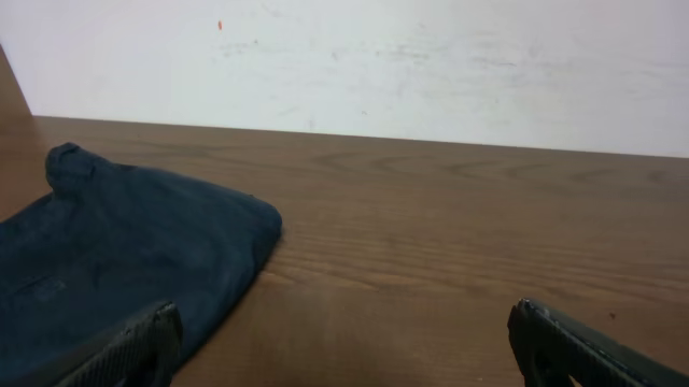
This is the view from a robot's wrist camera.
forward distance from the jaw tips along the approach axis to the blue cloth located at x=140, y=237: 18.4 centimeters
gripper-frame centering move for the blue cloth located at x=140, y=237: left: 18.0 centimeters; down: 9.5 centimeters
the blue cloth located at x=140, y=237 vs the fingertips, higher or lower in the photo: higher
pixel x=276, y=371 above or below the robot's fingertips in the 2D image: below
